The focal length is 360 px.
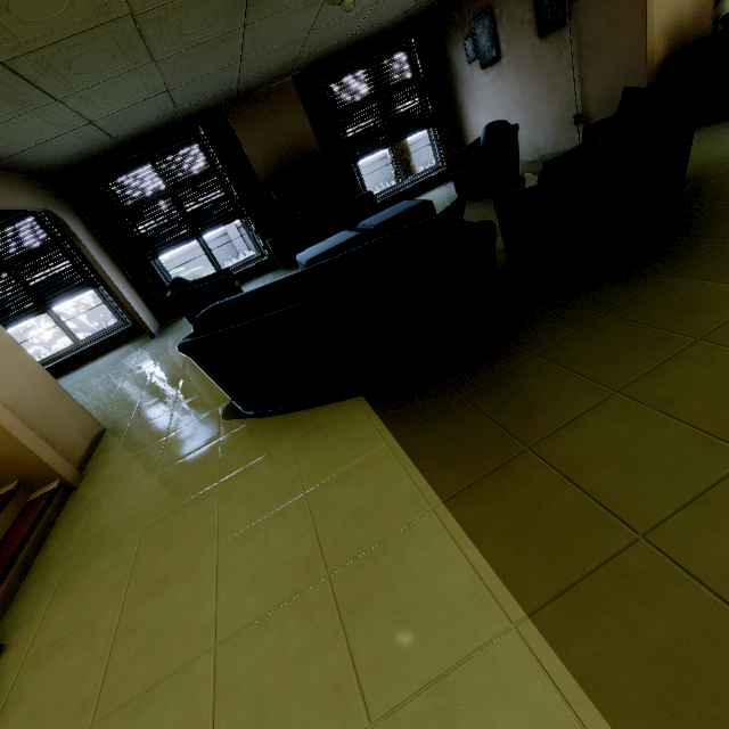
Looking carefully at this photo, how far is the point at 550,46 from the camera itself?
5.21 metres

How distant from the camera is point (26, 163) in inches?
187

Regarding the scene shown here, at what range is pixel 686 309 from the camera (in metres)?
1.93

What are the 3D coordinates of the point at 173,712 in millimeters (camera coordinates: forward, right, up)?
(1279, -670, -1221)

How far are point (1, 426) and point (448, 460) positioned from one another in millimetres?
3117

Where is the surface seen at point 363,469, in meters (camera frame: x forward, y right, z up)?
(1.88, 0.00, -0.54)

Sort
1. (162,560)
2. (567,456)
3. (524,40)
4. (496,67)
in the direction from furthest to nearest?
(496,67) → (524,40) → (162,560) → (567,456)

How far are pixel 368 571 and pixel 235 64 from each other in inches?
237

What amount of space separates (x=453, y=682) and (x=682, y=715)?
1.75 ft

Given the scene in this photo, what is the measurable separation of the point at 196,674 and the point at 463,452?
1.37 meters

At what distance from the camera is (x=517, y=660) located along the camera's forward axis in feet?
3.41

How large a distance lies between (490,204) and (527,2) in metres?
2.94

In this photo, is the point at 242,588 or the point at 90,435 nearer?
the point at 242,588

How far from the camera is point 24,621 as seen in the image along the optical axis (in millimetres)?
1939

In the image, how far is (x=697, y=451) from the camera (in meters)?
1.31

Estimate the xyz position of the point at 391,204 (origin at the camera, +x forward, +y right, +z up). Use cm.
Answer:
(789, 58, 346)

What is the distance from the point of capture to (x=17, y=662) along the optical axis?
5.68ft

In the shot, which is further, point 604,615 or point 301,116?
point 301,116

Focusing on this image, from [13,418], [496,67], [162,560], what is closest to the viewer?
[162,560]

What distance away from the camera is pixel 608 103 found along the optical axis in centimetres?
491

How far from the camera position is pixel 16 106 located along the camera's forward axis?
332 centimetres

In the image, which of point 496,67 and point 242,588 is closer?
point 242,588

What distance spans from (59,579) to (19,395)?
166cm
